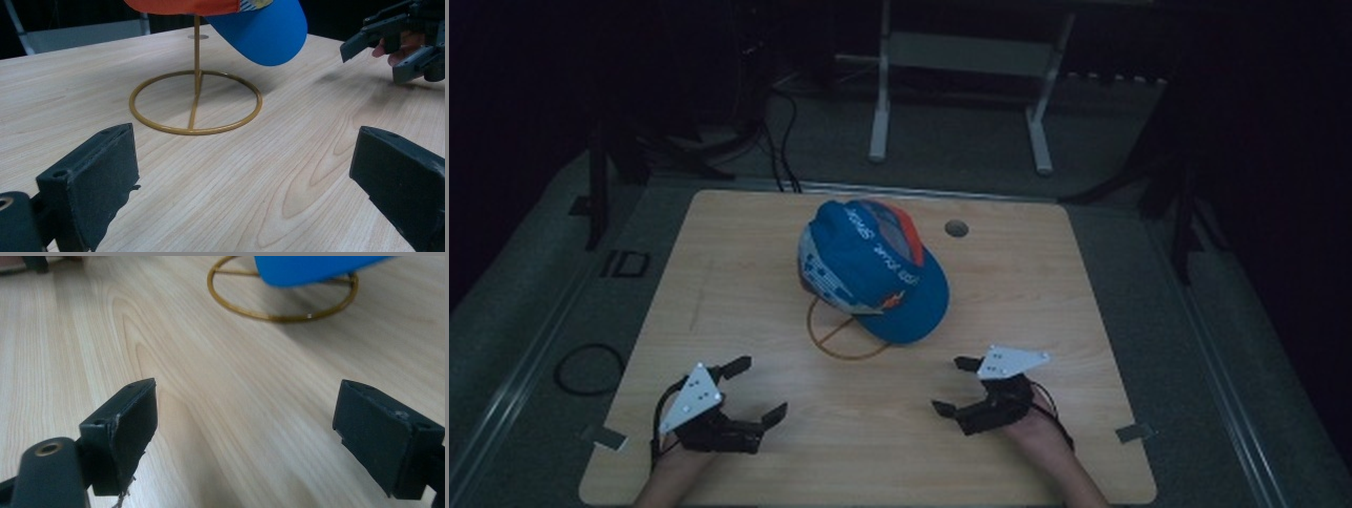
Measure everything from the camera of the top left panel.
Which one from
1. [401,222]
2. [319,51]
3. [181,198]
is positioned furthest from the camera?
[319,51]

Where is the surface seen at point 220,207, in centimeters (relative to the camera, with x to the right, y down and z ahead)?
(-0.2, 5.6, 15.7)

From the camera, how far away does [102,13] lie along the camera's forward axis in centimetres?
173.3

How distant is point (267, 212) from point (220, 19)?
0.576 feet

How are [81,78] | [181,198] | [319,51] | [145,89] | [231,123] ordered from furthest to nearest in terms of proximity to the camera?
[319,51]
[81,78]
[145,89]
[231,123]
[181,198]

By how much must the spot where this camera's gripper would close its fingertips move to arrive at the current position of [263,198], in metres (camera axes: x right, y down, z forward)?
(0.020, 0.045, 0.051)

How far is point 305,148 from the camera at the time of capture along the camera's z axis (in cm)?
21.3

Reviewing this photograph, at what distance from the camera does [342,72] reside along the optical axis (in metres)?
0.381

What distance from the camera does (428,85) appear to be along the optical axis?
0.347 m

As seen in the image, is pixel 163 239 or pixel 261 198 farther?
pixel 261 198

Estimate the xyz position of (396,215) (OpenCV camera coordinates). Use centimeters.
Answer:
(5.5, 2.9, 7.2)

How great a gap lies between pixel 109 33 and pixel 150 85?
1.606 m

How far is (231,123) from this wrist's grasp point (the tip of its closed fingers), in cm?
12.8

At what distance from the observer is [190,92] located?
299 millimetres

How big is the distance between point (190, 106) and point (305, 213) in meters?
0.168

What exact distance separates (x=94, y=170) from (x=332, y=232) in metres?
0.144

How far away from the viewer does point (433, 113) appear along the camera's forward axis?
10.83 inches

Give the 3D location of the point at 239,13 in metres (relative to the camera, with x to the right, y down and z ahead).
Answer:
(0.017, -0.111, 0.223)

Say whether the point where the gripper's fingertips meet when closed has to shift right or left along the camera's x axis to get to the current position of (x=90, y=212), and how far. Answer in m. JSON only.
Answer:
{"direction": "left", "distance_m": 0.046}

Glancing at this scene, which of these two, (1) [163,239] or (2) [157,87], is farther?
(2) [157,87]

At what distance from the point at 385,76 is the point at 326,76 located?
0.103 metres

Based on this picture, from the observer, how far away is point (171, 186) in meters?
0.170

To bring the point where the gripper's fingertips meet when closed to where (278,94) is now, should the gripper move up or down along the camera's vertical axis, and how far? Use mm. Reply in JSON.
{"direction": "up", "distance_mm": 51}

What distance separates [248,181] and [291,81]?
213 mm

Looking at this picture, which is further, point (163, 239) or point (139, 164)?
point (139, 164)

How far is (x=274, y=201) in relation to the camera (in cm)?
16.3

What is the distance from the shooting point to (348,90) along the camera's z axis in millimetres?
320
